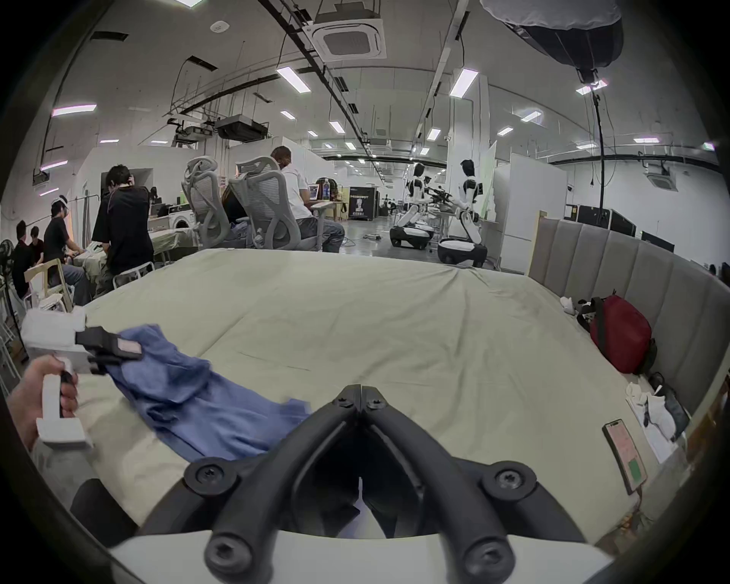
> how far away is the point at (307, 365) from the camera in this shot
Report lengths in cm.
Approximately 34.8 centimetres
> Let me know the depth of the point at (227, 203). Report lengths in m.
Approximately 1.412 metres
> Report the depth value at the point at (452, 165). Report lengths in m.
Approximately 4.753 metres
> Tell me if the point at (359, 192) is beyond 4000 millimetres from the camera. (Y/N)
Y
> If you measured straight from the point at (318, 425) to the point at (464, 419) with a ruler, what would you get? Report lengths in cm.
Approximately 27.9 centimetres
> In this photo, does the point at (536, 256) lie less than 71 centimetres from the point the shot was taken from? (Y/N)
N
